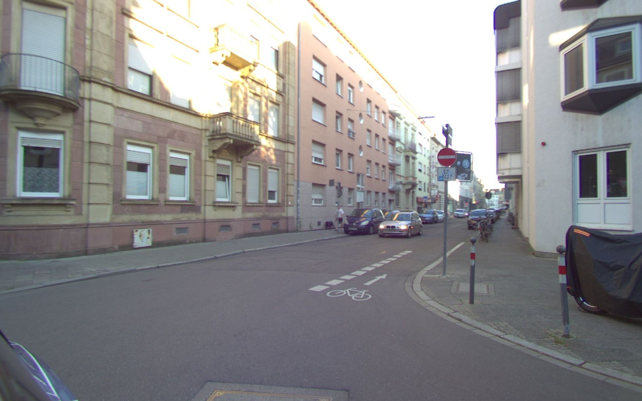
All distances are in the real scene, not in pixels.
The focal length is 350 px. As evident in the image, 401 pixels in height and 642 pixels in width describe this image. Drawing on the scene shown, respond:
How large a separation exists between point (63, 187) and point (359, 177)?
76.8 feet

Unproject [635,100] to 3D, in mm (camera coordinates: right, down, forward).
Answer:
(7749, -2390, 8644)

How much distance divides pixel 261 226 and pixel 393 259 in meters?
8.54

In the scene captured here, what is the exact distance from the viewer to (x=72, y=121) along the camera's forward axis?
33.3 feet

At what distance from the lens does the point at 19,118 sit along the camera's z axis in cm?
946

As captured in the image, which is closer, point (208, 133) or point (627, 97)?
point (627, 97)

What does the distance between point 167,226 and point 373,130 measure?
23749mm

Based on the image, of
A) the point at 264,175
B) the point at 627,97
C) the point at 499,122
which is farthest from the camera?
the point at 499,122

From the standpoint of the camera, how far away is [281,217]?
64.1 ft

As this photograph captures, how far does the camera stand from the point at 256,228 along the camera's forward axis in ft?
57.6

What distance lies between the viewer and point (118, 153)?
448 inches

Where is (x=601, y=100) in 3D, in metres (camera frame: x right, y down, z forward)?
(7.25, -2.52, 9.07)

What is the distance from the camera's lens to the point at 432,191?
2260 inches

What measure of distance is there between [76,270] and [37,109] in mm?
4373

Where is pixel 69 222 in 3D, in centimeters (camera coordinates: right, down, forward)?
(-720, 63, 1006)

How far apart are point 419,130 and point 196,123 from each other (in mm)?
42263

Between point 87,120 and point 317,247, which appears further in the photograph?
point 317,247

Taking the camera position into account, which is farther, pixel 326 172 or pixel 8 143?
pixel 326 172

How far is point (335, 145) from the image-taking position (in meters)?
25.7

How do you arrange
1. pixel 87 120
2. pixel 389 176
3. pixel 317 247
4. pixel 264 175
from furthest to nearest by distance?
pixel 389 176, pixel 264 175, pixel 317 247, pixel 87 120

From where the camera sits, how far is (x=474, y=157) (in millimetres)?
8107

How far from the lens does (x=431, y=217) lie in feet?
128

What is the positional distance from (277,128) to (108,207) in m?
10.4
